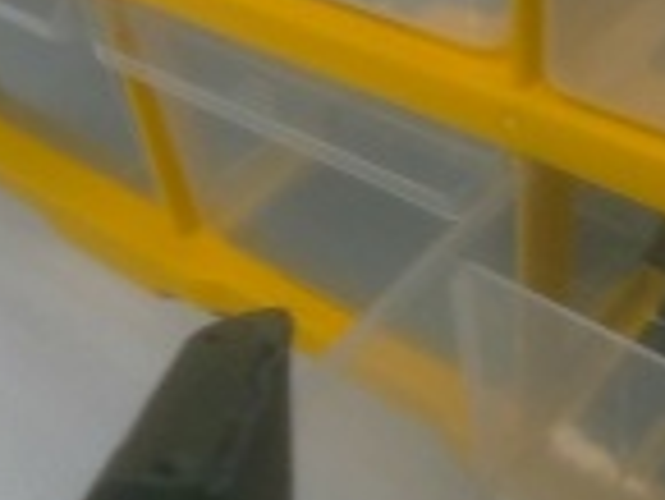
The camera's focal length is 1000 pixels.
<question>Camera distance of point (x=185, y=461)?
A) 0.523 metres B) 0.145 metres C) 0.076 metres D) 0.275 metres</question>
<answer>C) 0.076 metres</answer>
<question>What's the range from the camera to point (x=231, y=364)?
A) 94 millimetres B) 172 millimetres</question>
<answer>A) 94 millimetres</answer>
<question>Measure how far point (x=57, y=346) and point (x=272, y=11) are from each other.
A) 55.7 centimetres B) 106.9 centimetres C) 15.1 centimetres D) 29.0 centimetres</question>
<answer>C) 15.1 centimetres</answer>
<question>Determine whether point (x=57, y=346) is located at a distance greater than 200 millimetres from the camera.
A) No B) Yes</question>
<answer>B) Yes</answer>
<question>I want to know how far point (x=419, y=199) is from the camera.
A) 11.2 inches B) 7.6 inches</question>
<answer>B) 7.6 inches</answer>
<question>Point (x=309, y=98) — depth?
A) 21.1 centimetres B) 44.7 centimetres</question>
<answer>A) 21.1 centimetres</answer>
